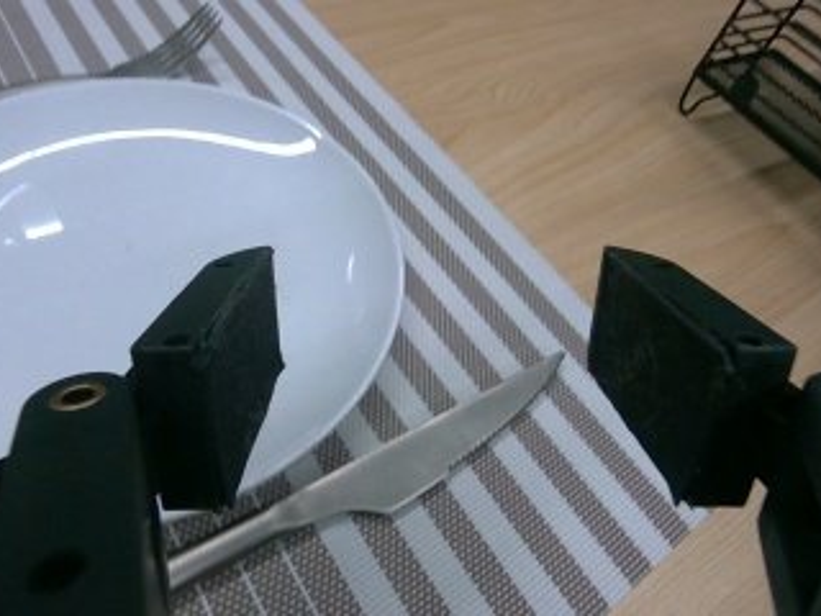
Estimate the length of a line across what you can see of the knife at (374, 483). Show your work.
Actual size ≈ 2.0 cm
Endpoints: (360, 457), (389, 511)
Size in pixels = √((389 - 360)² + (511 - 457)²) = 61 px
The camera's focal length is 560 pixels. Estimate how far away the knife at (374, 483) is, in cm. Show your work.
Distance from the camera = focal length × actual size / size in pixels = 560 × 2.0 / 61 = 18.4 cm
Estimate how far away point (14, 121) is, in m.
0.23
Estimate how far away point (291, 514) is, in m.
0.17
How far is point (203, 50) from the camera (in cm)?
30.9
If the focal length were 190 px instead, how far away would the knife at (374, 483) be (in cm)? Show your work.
Distance from the camera = focal length × actual size / size in pixels = 190 × 2.0 / 61 = 6.2 cm
